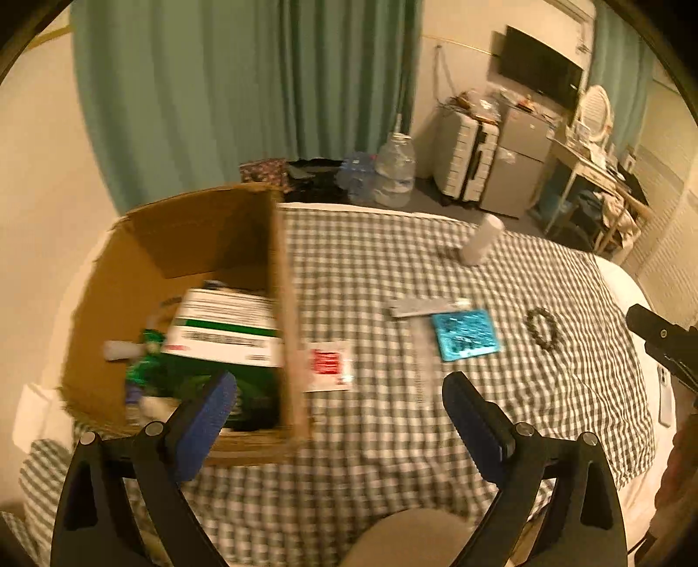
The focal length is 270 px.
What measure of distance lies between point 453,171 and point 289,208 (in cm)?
139.8

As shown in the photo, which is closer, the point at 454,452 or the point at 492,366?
the point at 454,452

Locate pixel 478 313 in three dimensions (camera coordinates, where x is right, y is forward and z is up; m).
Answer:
(0.205, 0.356, -0.023)

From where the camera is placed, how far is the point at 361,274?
398 mm

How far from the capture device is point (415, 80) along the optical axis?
1301 mm

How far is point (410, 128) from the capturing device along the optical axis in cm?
158.8

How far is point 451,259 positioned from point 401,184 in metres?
1.195

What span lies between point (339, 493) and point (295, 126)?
208.8 centimetres

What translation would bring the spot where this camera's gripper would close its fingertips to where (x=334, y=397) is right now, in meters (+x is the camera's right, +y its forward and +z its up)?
(-0.004, 0.161, -0.078)

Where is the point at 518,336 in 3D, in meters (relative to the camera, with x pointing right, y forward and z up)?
(0.274, 0.339, -0.059)

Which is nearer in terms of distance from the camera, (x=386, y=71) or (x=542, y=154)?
(x=542, y=154)

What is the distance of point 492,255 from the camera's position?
17.19 inches

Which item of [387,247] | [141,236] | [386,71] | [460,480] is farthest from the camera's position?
[386,71]

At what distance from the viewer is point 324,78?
4.605 ft

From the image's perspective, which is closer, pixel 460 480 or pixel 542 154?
pixel 460 480

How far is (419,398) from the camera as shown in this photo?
293 millimetres

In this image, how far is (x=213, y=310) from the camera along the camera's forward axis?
0.608ft

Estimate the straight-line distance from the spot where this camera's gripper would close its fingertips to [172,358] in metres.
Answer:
0.108

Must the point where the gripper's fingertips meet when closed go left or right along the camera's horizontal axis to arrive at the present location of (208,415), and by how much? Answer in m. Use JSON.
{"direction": "left", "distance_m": 0.046}

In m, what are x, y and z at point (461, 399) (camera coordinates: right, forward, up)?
(0.048, 0.091, -0.039)

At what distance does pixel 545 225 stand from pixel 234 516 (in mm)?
2341

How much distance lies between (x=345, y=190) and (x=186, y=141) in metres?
1.026

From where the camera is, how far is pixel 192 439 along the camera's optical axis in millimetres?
69

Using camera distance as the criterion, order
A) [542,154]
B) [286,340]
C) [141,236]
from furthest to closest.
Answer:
[542,154] > [141,236] > [286,340]

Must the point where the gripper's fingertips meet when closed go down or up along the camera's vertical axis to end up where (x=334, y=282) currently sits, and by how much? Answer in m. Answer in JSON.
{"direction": "up", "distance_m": 0.058}

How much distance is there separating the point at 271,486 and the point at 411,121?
2.045 m

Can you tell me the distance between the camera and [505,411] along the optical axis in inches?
10.84
